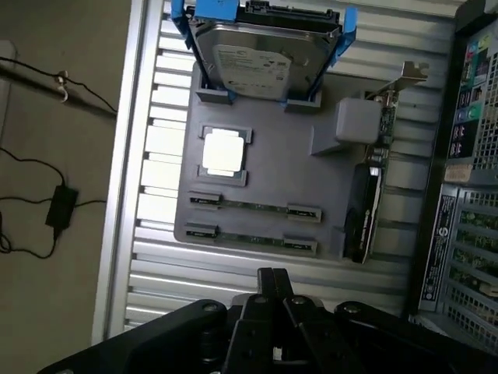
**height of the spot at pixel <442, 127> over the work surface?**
roughly 1.8 cm

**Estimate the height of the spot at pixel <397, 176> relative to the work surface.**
roughly 0.0 cm

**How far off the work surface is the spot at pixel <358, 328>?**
roughly 25.9 cm

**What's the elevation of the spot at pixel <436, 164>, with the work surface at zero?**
roughly 1.8 cm

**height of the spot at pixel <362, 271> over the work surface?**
roughly 0.0 cm

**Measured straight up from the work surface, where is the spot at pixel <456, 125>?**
roughly 2.5 cm

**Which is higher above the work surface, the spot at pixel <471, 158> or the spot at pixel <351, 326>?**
the spot at pixel <351, 326>

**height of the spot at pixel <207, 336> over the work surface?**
roughly 26.0 cm

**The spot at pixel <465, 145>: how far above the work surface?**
roughly 4.6 cm

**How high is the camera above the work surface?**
roughly 35.4 cm

